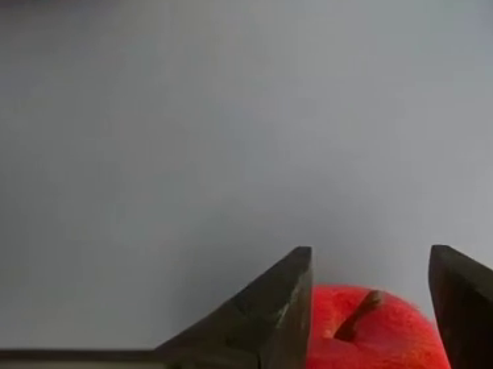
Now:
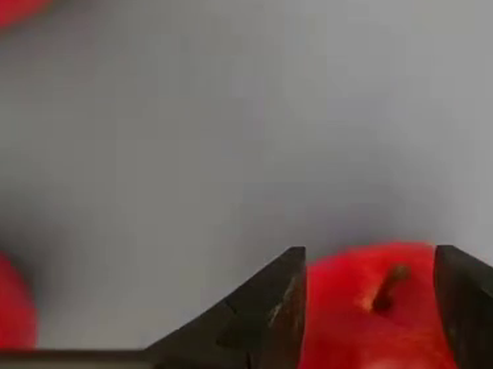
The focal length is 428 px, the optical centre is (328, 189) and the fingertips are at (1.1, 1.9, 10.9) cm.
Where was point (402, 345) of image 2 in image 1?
[375, 368]
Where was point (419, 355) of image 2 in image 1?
out of view
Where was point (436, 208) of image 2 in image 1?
[377, 247]
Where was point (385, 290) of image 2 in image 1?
[352, 322]
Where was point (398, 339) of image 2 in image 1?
[371, 363]
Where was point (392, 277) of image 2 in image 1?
[364, 306]
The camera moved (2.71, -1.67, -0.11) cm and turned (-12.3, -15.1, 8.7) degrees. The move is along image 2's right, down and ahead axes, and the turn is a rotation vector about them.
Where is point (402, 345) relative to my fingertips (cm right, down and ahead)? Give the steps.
Same point in image 1: (375, 368)
Lens distortion: small
Corrected for the turn = (375, 368) rotated by (12.3, 15.1, -8.7) degrees = (509, 259)
Shift in x = 509 - 402 = 107 px
Pixels from centre = 509 - 328 = 181 px
Depth = (focal length × move right - pixels from centre × move ahead) / shift = (428 × 2.71 - 181 × (-0.11)) / 107 = (1159.88 - (-19.91)) / 107 = 1179.79 / 107 = 11.0 cm
Right of the camera = (x - centre x) × depth / focal length = (402 - 328) × 11.0 / 428 = 1.9 cm
Down from the camera = (y - centre y) × depth / focal length = (345 - 189) × 11.0 / 428 = 4.0 cm
From the fingertips = (right, down, depth) - fingertips = (1.9, 4.0, 11.0) - (1.1, 1.9, 10.9) = (0.8, 2.1, 0.1) cm
Between the fingers? no
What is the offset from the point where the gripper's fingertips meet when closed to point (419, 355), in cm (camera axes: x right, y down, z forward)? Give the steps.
Same point in image 1: out of view, so can't triangulate
Depth ≈ 10.1 cm
Right of the camera = (x - centre x) × depth / focal length = (419 - 328) × 10.1 / 428 = 2.1 cm
Down from the camera = (y - centre y) × depth / focal length = (355 - 189) × 10.1 / 428 = 3.9 cm
From the fingertips = (right, down, depth) - fingertips = (2.1, 3.9, 10.1) - (1.1, 1.9, 10.9) = (1.0, 2.0, -0.8) cm
Between the fingers? maybe
